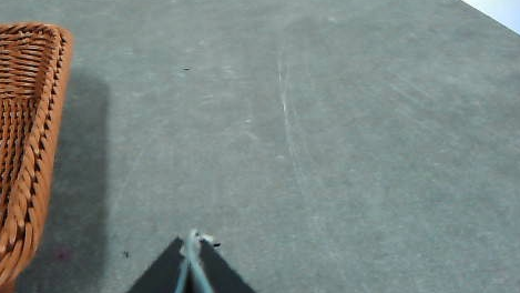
the basket at 43,142 less than 10 cm from the end effector fingertips
Return JSON.
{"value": false}

